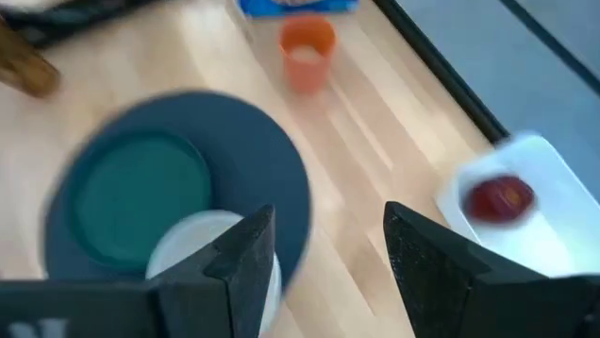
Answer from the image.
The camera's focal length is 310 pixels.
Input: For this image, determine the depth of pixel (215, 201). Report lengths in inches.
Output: 17.6
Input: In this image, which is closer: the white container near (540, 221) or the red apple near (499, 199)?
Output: red apple
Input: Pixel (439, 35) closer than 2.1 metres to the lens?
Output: yes
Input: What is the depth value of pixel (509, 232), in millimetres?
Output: 430
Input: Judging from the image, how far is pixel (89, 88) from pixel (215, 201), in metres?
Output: 0.303
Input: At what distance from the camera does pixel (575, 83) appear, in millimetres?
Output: 1458
